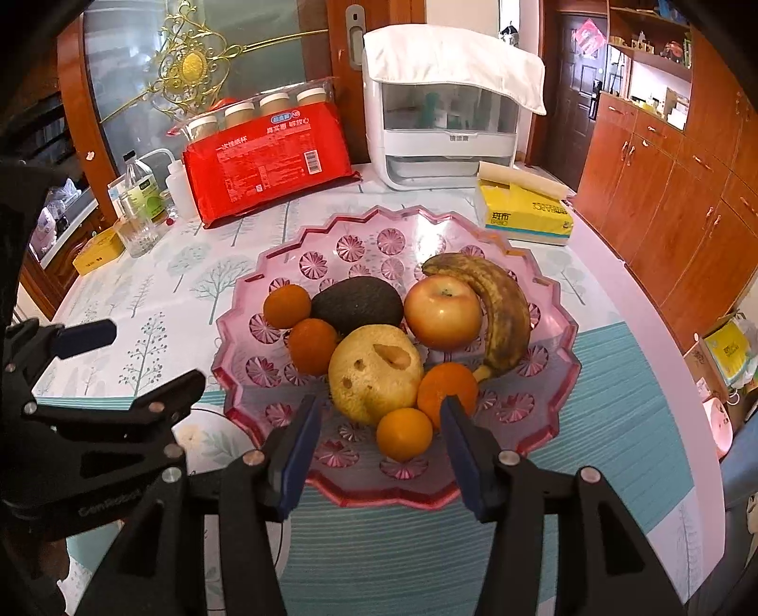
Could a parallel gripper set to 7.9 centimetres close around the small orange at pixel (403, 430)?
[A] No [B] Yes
[B] Yes
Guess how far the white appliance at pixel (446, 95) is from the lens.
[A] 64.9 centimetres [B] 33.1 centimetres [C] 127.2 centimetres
[B] 33.1 centimetres
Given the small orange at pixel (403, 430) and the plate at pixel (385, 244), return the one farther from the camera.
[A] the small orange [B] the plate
[B] the plate
